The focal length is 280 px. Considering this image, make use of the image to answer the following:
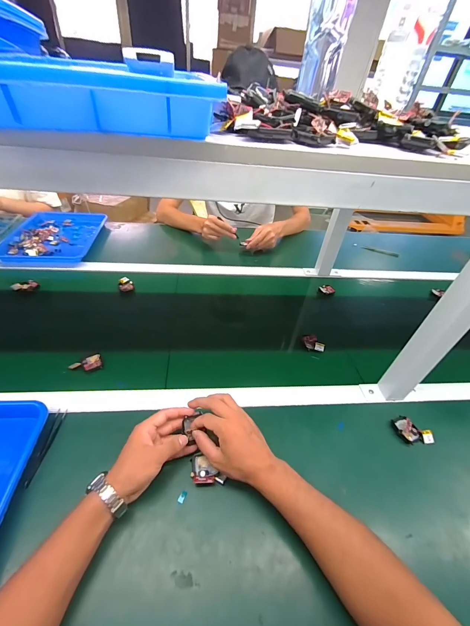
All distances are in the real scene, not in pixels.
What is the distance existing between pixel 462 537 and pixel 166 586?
0.406 metres

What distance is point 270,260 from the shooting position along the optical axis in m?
1.010

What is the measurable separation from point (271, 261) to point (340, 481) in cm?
73.0

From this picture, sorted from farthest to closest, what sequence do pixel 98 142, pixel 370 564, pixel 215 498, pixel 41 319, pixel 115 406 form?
pixel 41 319, pixel 115 406, pixel 215 498, pixel 370 564, pixel 98 142

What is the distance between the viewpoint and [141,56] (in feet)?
0.935

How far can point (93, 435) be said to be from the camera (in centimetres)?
46.0

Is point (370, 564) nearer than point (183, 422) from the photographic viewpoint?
Yes

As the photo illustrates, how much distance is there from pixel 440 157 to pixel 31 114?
1.317 ft

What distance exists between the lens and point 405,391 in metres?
0.522

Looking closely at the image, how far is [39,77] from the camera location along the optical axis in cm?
20.0

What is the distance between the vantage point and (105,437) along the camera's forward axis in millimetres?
463

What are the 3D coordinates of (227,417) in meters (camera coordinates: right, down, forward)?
(-0.012, 0.152, 0.401)

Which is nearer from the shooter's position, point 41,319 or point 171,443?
point 171,443

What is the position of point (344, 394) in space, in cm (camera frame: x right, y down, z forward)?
(22.1, 16.4, 55.9)

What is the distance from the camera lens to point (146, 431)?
1.305 ft

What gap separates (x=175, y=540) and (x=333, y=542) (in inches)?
7.89

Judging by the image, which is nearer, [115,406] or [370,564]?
[370,564]

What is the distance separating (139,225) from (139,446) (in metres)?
0.852

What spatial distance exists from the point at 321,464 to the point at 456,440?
26.6 centimetres

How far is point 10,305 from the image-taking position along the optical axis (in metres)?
0.919

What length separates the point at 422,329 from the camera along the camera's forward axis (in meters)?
0.459

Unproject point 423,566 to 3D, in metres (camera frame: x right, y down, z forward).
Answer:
(0.249, 0.336, 0.366)

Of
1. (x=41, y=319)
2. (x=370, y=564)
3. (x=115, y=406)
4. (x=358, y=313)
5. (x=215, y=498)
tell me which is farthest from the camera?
(x=41, y=319)
